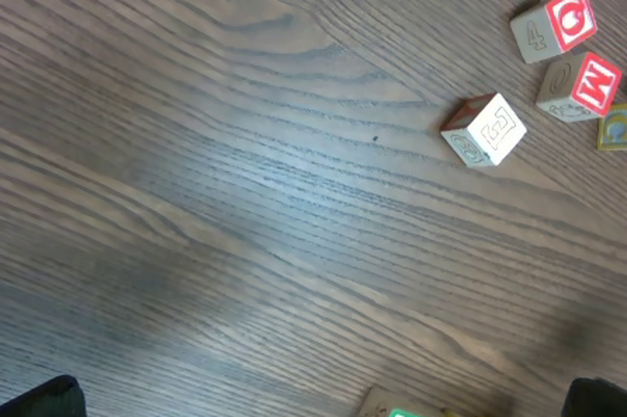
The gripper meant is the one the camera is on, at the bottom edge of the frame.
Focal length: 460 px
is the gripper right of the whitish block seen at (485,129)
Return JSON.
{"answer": false}
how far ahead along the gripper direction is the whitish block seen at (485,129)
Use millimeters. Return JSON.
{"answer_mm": 190}
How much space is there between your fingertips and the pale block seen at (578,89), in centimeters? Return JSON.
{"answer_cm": 27.0}
